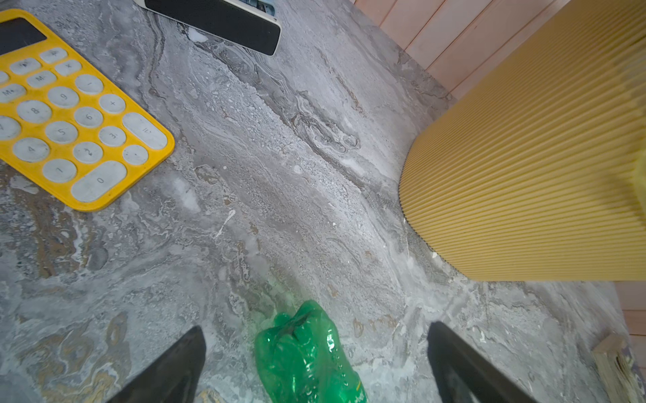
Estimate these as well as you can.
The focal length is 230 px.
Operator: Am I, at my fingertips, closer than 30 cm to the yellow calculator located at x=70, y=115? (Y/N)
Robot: Y.
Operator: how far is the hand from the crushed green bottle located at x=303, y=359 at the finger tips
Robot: 6.8 cm.
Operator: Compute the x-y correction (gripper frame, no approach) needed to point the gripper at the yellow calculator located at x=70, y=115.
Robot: 18.0 cm to the left and 7.1 cm up.
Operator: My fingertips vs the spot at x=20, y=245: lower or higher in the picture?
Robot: Lower.
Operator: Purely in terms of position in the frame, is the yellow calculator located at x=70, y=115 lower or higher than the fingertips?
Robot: Higher.
